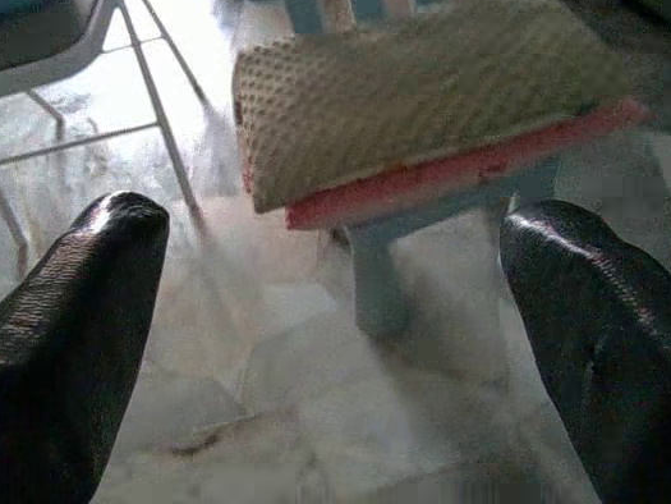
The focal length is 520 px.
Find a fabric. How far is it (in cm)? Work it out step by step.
Position in the image: (341, 108)
Edge pixels: (239, 136), (589, 31)
Size in pixels = √((589 - 239)² + (136 - 31)²) = 365 px
Actual size ≈ 41.1 cm
Distance from the camera = focal length × actual size / size in pixels = 520 × 41.1 / 365 = 58.6 cm
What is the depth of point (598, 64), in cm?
53.9
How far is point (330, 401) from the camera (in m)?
0.798
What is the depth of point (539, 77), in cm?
54.3
